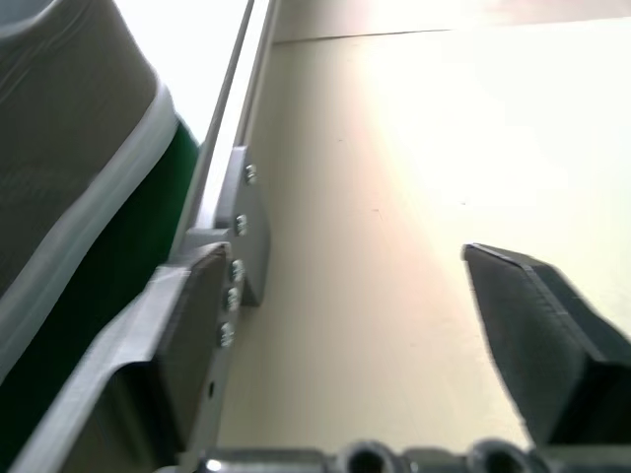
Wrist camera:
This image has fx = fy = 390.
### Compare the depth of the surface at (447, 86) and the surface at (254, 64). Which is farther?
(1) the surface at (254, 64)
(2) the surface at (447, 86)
2

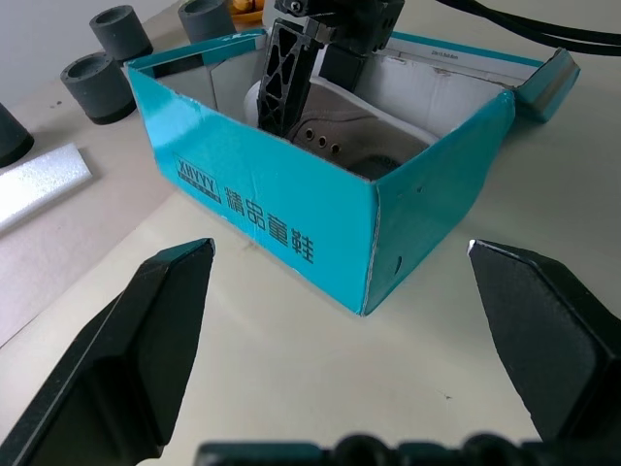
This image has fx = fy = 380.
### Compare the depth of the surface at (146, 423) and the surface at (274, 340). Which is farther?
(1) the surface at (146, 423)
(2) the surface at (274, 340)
2

